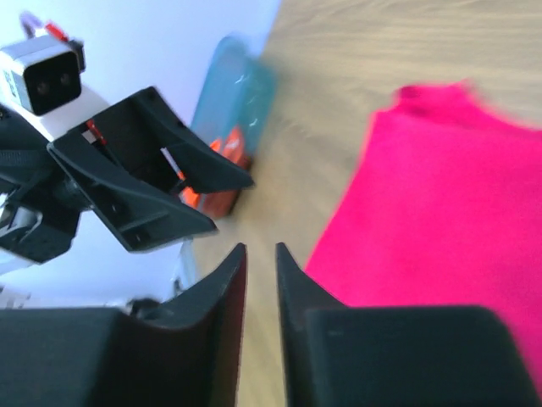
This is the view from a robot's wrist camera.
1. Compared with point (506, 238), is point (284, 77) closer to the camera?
No.
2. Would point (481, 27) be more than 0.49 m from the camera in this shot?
No.
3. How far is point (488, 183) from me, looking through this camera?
The camera is separated from point (488, 183) by 0.22 m.
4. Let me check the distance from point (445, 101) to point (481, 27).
The 3D distance between point (445, 101) and point (481, 27) comes to 0.06 m.
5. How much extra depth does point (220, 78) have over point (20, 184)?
Subtracting the depth of point (20, 184) from that of point (220, 78) gives 0.41 m.
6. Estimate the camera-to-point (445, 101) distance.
In camera coordinates, point (445, 101) has a depth of 0.27 m.
